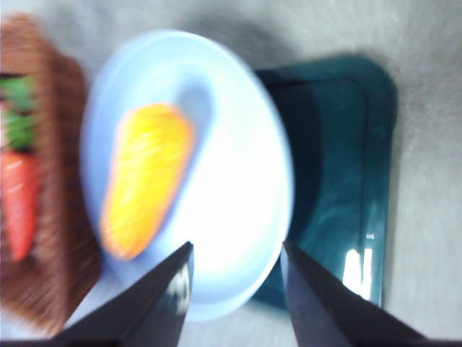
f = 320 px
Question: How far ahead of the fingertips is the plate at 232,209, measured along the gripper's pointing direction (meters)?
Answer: roughly 0.101 m

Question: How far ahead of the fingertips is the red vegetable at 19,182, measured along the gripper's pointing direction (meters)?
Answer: roughly 0.214 m

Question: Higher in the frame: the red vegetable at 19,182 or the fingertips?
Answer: the red vegetable at 19,182

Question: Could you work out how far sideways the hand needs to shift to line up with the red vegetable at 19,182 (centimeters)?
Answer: left: 22.9 cm

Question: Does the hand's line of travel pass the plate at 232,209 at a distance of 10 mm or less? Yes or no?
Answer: no

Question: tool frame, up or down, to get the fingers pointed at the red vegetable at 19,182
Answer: down

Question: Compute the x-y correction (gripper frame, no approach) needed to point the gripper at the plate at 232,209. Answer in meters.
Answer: left: 0.004 m / down: 0.036 m

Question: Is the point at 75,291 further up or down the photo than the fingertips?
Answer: down

